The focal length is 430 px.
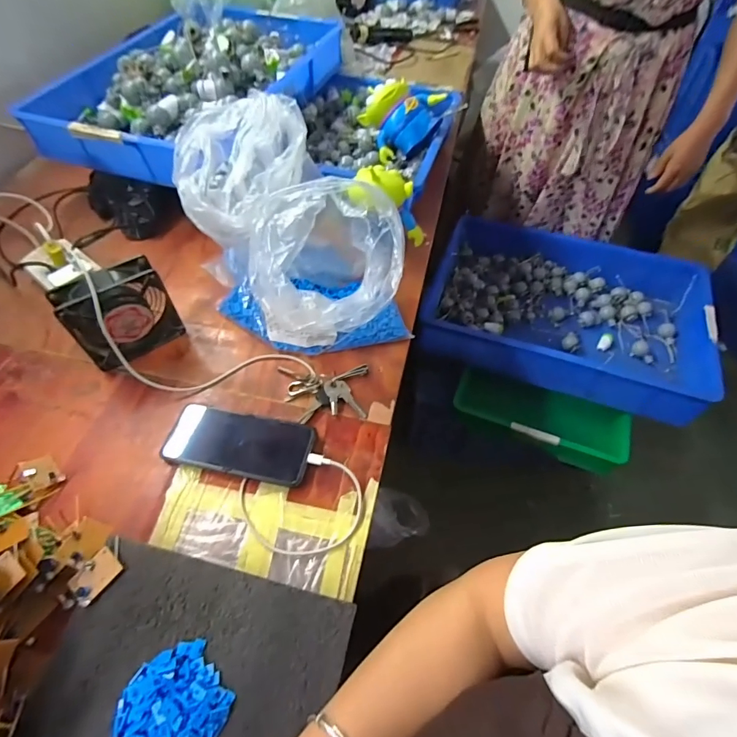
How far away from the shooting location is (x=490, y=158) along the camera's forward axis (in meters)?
1.14

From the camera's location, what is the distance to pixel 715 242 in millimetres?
1694

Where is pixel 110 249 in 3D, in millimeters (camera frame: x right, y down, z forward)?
(-442, -204, 728)

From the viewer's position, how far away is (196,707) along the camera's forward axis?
34.5 centimetres

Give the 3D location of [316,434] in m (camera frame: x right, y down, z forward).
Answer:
(-0.064, 0.080, 0.519)

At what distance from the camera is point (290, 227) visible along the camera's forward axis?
1.781 ft

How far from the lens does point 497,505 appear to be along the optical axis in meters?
1.19

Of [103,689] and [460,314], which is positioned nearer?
[103,689]

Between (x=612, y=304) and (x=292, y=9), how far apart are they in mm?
1114

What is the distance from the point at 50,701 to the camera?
0.37m

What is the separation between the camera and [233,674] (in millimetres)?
367

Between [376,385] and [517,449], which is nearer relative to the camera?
[376,385]

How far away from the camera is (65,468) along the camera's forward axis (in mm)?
497

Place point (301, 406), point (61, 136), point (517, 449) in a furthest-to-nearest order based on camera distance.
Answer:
1. point (517, 449)
2. point (61, 136)
3. point (301, 406)

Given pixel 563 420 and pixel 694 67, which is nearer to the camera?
pixel 563 420

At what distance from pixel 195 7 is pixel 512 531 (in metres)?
1.54

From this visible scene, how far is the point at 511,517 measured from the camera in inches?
46.65

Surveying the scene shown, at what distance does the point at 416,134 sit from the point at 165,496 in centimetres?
75.0

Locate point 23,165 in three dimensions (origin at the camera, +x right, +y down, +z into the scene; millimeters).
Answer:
(-753, -442, 928)

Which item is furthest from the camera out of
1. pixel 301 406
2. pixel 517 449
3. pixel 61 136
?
pixel 517 449

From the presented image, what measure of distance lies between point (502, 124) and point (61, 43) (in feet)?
3.46

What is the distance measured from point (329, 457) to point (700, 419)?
159.2cm

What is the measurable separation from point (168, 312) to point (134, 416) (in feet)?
0.49
